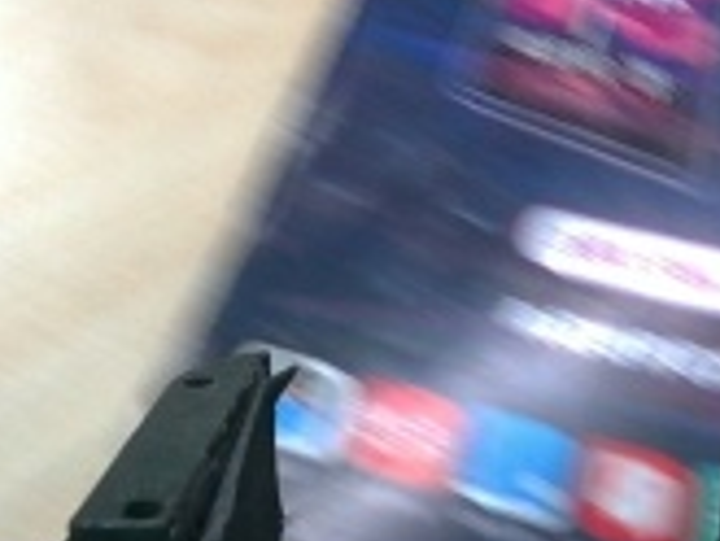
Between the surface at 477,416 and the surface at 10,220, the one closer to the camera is the surface at 477,416.
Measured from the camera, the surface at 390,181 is 148 millimetres away.
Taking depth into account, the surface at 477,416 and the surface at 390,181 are 42 millimetres apart.
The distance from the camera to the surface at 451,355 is 131 millimetres.
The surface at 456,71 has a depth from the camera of 158 millimetres.
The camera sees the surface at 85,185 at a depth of 157 millimetres.
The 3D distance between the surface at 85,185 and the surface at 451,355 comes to 67 millimetres.
